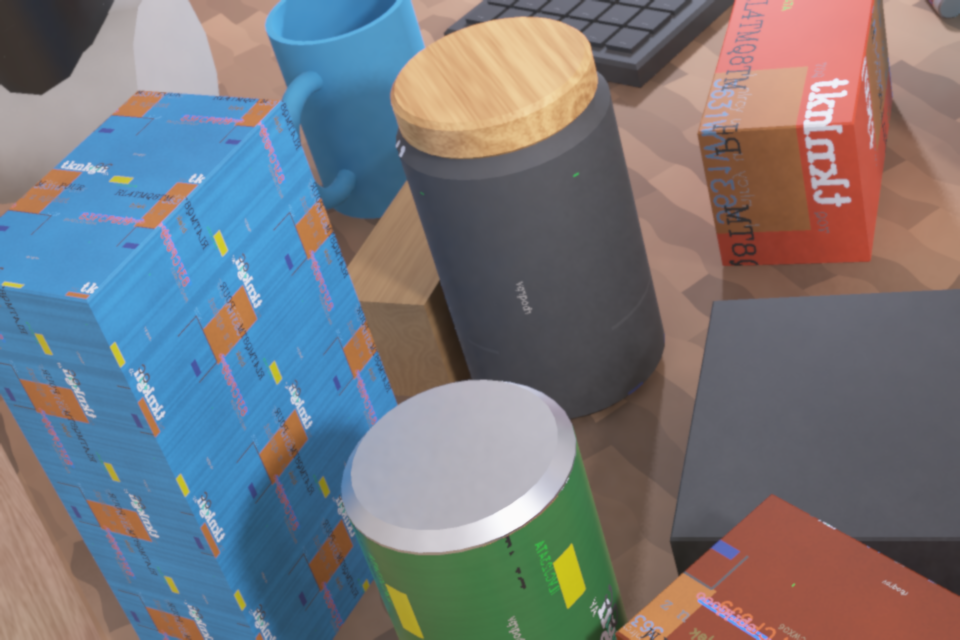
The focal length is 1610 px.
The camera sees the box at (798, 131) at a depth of sixty-two centimetres.
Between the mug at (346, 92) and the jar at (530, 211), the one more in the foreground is the jar.
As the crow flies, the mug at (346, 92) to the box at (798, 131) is twenty-one centimetres.
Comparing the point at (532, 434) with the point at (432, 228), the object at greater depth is the point at (432, 228).
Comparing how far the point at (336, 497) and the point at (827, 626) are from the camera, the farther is the point at (336, 497).
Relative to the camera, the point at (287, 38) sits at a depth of seventy-six centimetres.
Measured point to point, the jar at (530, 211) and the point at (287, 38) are twenty-five centimetres apart.
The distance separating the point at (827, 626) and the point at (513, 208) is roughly twenty centimetres.
